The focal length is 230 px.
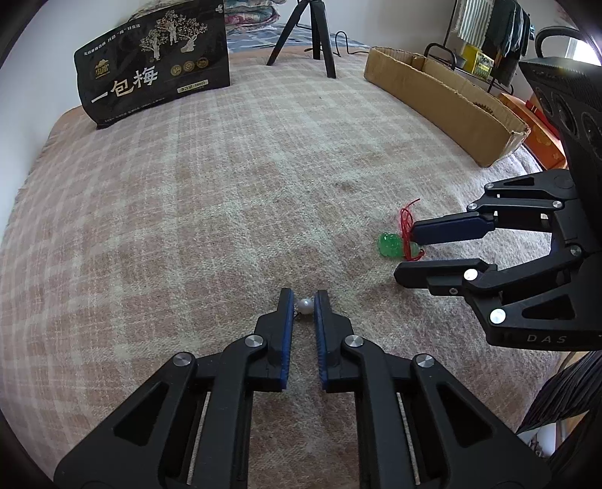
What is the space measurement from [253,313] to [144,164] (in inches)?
6.80

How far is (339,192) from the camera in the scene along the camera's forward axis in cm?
16.6

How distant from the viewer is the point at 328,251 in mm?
140

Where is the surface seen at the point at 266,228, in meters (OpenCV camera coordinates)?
(-0.022, -0.006, 0.147)

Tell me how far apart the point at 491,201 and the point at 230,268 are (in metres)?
0.169

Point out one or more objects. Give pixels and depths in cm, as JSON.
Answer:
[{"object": "black pouch", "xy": [154, 72], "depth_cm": 21.2}]

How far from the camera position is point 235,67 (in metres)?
0.328

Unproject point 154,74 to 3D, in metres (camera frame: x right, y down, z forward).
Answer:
(-0.206, -0.228, 0.215)

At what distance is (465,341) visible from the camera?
0.360 ft

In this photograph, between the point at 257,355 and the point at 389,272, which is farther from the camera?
the point at 389,272

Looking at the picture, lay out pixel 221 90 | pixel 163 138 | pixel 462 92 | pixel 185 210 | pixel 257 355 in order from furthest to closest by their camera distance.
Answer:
1. pixel 462 92
2. pixel 221 90
3. pixel 163 138
4. pixel 185 210
5. pixel 257 355

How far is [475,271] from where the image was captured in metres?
0.088

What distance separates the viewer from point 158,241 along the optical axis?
13.5cm

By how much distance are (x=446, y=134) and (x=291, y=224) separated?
0.820ft

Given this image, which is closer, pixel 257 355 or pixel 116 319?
pixel 257 355

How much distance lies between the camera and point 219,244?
138 mm

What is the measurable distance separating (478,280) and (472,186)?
0.522 ft

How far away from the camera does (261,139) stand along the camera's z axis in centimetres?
19.6
